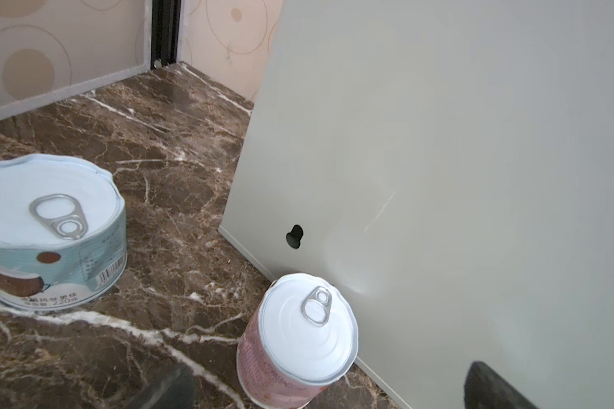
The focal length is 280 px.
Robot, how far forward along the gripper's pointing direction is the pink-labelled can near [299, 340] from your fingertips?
Roughly 6.8 centimeters ahead of the tips.
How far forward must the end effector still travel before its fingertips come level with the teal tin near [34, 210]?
Around 8.3 centimeters to go.
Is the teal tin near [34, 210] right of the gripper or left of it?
From what I can see, left.
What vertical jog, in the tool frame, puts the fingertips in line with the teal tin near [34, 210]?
The TCP, moving up or down in the gripper frame to center on the teal tin near [34, 210], needs to go 2.4 centimeters up.
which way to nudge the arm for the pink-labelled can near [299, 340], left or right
Going by the photo, left.
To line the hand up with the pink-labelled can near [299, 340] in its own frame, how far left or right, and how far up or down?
You'd move 1.7 centimeters to the left and 5.7 centimeters down.
